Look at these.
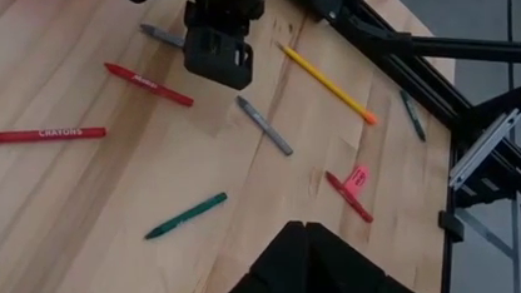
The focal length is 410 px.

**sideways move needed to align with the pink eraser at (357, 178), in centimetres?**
Looks like 9.8 cm to the right.

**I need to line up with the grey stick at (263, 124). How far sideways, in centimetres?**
Approximately 2.1 cm to the left.

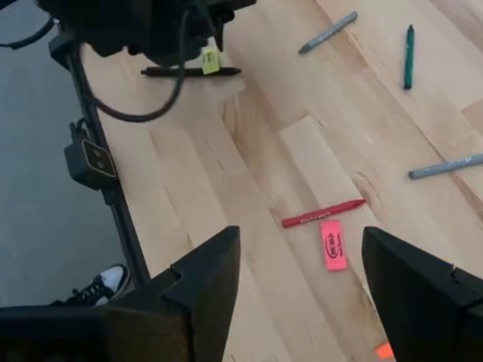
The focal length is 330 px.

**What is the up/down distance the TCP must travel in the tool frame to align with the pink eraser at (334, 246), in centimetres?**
Moving 11.6 cm down aligns it.

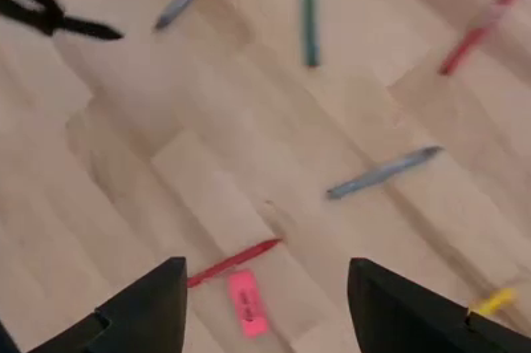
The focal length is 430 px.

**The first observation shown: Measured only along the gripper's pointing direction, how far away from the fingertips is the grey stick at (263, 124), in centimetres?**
34.9 cm or so.

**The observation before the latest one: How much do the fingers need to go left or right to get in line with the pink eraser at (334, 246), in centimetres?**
It comes to 4.9 cm to the right.

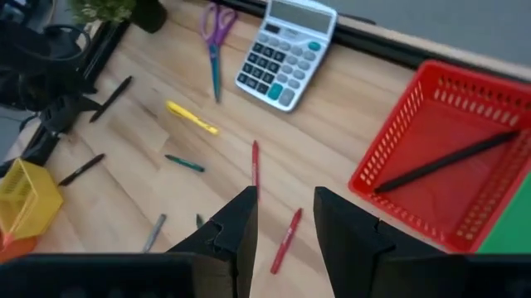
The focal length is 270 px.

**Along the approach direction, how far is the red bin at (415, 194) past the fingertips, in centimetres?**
Something like 15.8 cm.

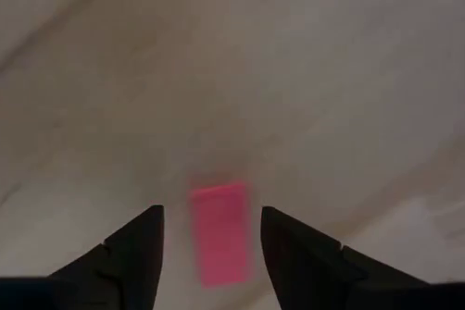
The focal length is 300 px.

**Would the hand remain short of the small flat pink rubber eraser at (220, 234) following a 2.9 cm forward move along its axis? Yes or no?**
no

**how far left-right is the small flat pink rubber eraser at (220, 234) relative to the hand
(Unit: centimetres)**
0.4 cm to the right to line up with the small flat pink rubber eraser at (220, 234).

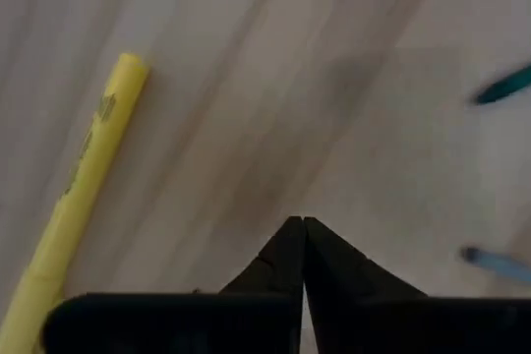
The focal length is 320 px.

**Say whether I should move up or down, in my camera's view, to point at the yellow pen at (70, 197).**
I'd say up.

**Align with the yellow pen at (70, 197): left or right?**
That's left.

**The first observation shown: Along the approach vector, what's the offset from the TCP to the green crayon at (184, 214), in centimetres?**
Roughly 23.9 cm.

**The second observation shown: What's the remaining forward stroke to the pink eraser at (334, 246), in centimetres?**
Estimated 18.4 cm.

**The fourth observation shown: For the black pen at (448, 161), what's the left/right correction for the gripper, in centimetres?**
18.3 cm to the right to line up with the black pen at (448, 161).

